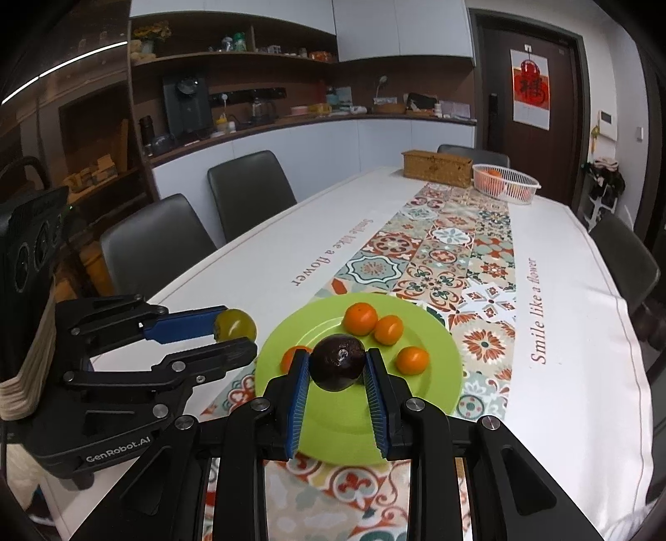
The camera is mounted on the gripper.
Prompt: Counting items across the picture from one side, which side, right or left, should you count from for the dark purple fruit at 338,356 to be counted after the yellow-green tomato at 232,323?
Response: Left

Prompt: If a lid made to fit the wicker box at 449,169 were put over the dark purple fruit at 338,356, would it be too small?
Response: No

